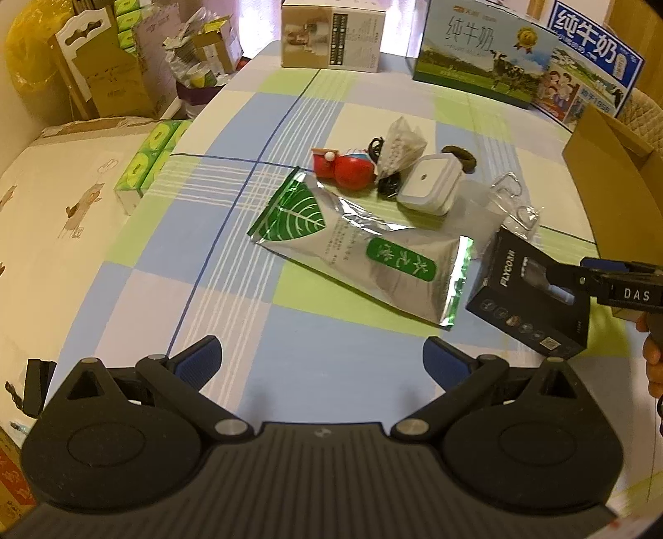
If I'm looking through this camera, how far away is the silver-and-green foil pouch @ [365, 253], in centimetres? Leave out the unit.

24.8

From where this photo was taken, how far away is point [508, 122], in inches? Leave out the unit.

18.0

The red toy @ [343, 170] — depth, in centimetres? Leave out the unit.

31.0

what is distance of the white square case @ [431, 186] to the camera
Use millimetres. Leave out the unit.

277

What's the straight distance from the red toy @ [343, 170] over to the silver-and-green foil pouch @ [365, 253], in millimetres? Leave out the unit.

109

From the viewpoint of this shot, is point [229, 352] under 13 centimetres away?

nope

